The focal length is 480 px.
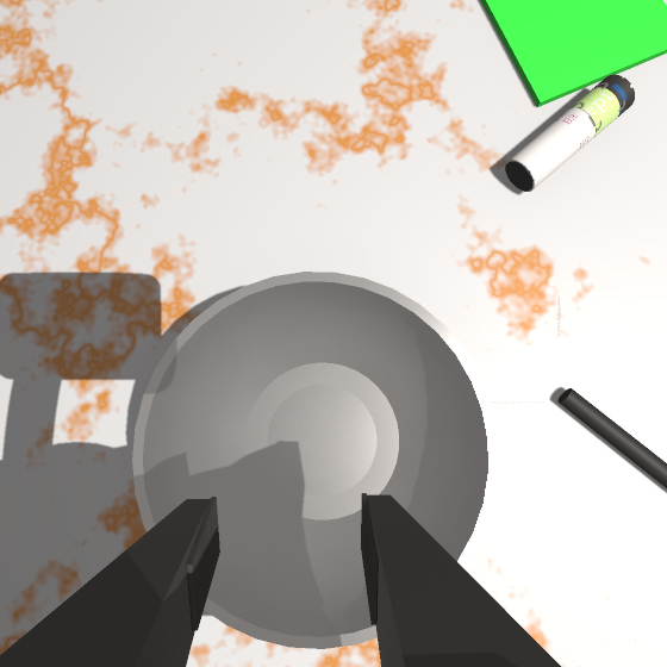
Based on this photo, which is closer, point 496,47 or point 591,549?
point 591,549

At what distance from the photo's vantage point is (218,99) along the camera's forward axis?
0.193m

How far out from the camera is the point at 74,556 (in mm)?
171

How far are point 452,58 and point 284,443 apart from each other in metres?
0.164

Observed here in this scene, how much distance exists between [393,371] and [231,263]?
74 mm

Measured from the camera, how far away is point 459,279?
17.9cm

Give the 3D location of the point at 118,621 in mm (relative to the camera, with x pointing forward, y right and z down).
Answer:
(71, -32, 43)

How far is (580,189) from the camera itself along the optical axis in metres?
0.181

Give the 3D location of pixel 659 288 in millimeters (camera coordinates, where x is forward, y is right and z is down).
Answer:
(175, 119, -16)

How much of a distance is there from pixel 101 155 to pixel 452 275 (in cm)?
14.7

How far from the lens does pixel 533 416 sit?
17.1cm

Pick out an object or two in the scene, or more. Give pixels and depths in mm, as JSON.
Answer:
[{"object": "battery", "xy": [569, 132], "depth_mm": 169}, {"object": "tile", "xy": [577, 39], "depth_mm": 186}, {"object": "bowl", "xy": [312, 438], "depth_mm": 169}]

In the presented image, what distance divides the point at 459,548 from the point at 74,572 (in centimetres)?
13.6

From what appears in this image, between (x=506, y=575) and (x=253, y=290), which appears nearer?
(x=253, y=290)

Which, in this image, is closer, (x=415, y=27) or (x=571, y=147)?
(x=571, y=147)

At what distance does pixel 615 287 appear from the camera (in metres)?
0.175

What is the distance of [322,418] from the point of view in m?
0.170

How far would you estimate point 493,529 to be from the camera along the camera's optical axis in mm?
166
